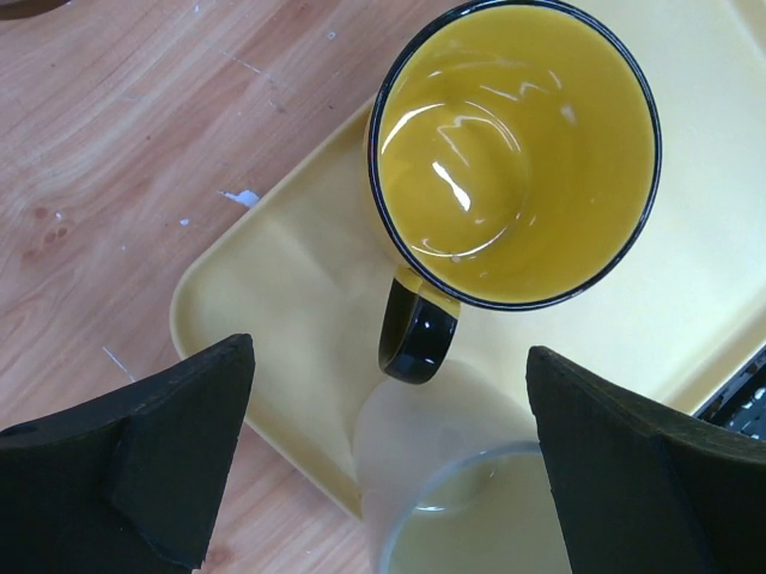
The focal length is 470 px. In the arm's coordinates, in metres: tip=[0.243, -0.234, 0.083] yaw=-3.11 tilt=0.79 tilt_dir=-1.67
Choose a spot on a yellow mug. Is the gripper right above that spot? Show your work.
Yellow mug: at (515, 142)
Where the gripper would land: (387, 348)
Error right in the picture ≈ 0.063 m
Error up in the picture ≈ 0.081 m
Picture right, in the arm's axes = (cos(yaw), sin(yaw)) = (cos(-3.11), sin(-3.11)) = (-1.000, -0.032)
Picture up, in the arm's axes = (-sin(yaw), cos(yaw)) = (0.032, -1.000)
Move = error right * picture right + error up * picture up = 0.063 * (-1.000, -0.032) + 0.081 * (0.032, -1.000) = (-0.060, -0.083) m
Target = tip + move = (0.243, -0.234) + (-0.060, -0.083) = (0.183, -0.317) m
Length of the move = sqrt((-0.060)^2 + (-0.083)^2) = 0.102 m
Lined up (within 0.02 m)? 0.102 >= 0.02, so no
